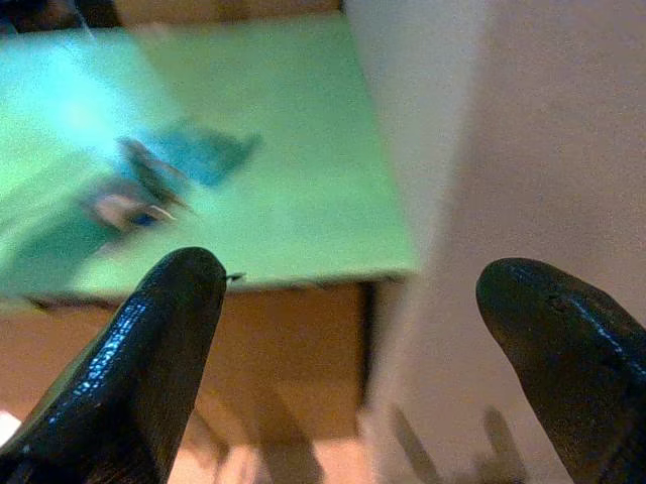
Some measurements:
**From where this photo was taken, how far away is the keys at (141, 197)?**
31.4 centimeters

**From where this photo was taken, how far away is point (142, 114)?**
42.3 centimeters

**From where this photo was taken, how far away is point (551, 395)?**
7.8 centimeters

